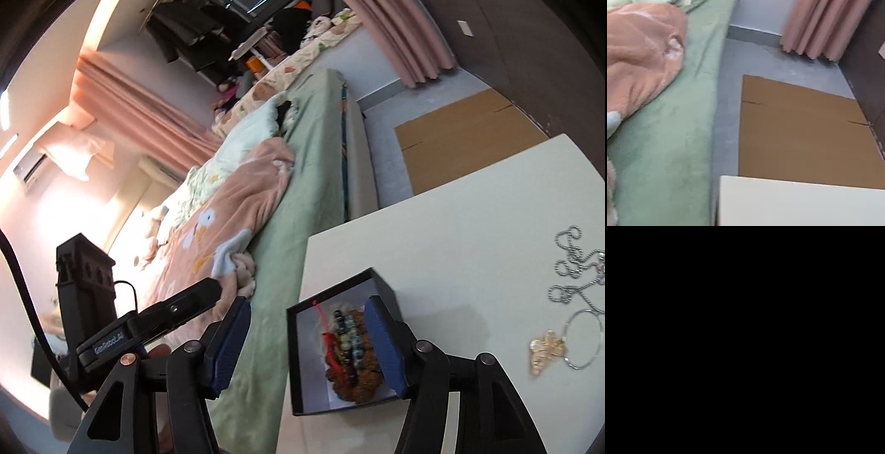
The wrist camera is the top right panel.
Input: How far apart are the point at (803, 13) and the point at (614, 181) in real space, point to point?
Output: ~1.400 meters
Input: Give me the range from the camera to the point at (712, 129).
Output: ~0.375 meters
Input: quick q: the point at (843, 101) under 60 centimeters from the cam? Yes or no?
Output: no
